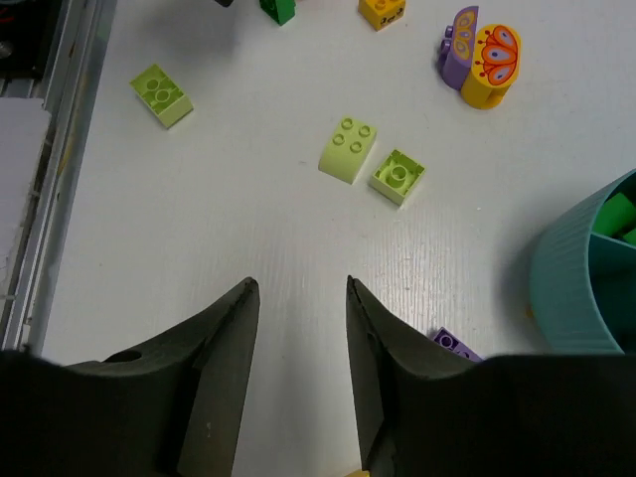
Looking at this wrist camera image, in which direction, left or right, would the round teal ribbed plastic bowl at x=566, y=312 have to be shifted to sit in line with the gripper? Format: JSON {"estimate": "left"}
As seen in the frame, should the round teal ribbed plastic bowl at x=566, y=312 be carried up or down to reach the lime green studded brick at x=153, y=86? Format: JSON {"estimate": "up"}
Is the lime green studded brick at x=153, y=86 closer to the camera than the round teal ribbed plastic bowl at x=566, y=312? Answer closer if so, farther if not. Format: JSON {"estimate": "farther"}
